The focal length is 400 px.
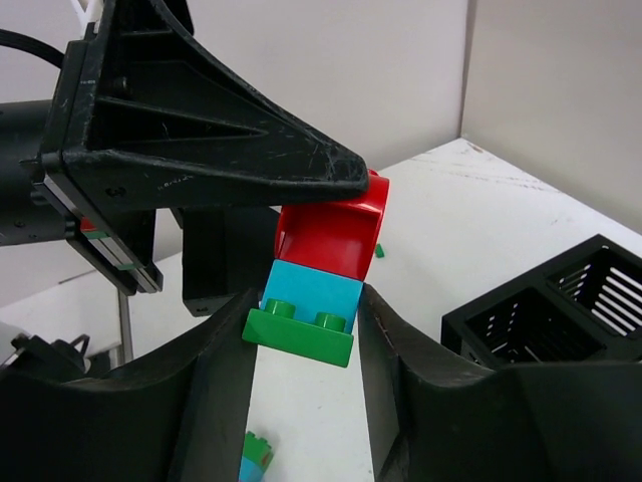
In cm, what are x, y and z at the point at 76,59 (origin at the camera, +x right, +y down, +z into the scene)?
(-7.2, -5.4, 11.5)

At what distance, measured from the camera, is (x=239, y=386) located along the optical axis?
10.7cm

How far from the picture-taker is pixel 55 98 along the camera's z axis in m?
0.11

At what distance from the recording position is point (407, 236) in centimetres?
62.9

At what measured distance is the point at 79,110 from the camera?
0.10 meters

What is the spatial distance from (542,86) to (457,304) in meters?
0.39

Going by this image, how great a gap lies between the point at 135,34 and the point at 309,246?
9.1 centimetres

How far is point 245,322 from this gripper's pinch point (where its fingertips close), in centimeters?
3.7

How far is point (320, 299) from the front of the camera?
5.21 inches

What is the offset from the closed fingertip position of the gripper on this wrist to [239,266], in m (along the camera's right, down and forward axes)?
(-0.034, -0.009, 0.035)

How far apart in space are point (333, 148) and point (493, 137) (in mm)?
753

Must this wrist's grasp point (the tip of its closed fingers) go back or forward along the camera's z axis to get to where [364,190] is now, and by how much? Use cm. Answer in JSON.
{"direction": "back", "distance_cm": 2.5}

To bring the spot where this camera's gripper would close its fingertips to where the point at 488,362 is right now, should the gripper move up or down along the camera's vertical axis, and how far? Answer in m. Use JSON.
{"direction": "down", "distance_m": 0.074}

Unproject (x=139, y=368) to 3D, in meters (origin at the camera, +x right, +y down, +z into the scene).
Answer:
(-0.036, 0.024, 0.077)

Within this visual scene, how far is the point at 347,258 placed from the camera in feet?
0.44

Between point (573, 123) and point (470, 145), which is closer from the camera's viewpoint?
point (573, 123)

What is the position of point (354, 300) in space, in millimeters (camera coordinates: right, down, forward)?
(11, 19, 133)

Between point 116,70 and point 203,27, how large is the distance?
0.51m

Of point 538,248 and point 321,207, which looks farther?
point 538,248

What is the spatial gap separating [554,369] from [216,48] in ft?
2.10

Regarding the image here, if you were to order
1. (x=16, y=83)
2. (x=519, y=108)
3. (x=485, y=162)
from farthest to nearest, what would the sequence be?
(x=485, y=162) → (x=519, y=108) → (x=16, y=83)

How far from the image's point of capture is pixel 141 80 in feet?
0.43

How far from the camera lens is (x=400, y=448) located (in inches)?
2.66

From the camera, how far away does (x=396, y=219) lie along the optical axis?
66.3cm

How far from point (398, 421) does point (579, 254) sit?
0.38 meters

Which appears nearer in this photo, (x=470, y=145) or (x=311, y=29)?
(x=311, y=29)

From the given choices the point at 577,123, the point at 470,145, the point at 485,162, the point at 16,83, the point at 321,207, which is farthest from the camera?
the point at 470,145
